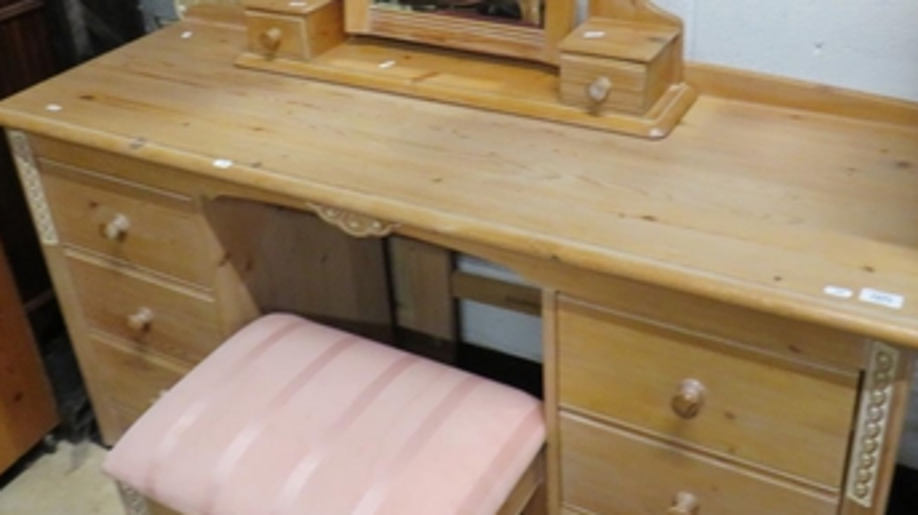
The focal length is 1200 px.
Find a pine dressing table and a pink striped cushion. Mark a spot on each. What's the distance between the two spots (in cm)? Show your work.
Pine dressing table: at (556, 182), depth: about 143.7 cm
Pink striped cushion: at (334, 457), depth: about 141.9 cm
Offset across the image: about 41.8 cm
Depth offset = 143.7 - 141.9 = 1.8 cm
Distance = sqrt(offset across the image^2 + depth offset^2) = sqrt(41.8^2 + 1.8^2) = 41.8 cm
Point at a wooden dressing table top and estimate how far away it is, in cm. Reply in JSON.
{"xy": [564, 185], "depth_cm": 143.1}
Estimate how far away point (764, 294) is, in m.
1.234
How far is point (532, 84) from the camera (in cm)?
163.0
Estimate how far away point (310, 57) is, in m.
1.745
